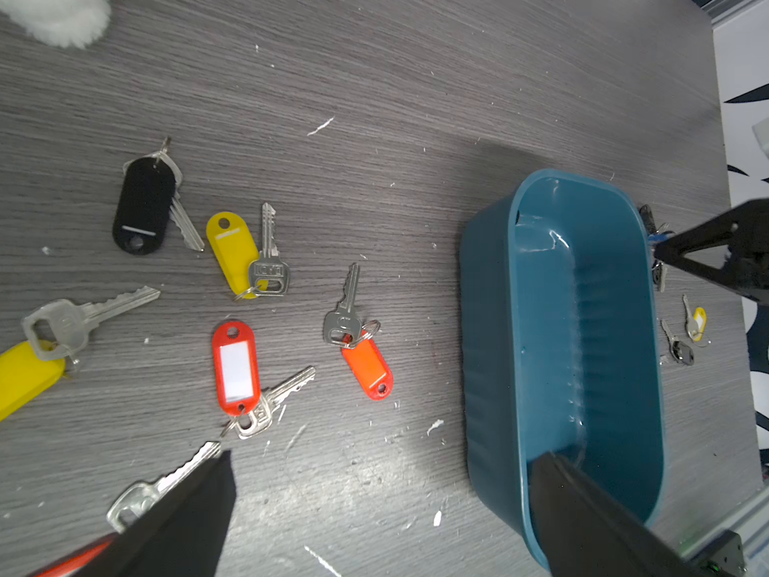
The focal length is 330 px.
Query: If this photo were mirrored left to right, would the black fob key @ 150,183 end up on the right half?
Result: yes
Query: Would a line sliding down from the top of the photo reach the black fob key @ 150,183 before the silver key @ 136,500?
Result: yes
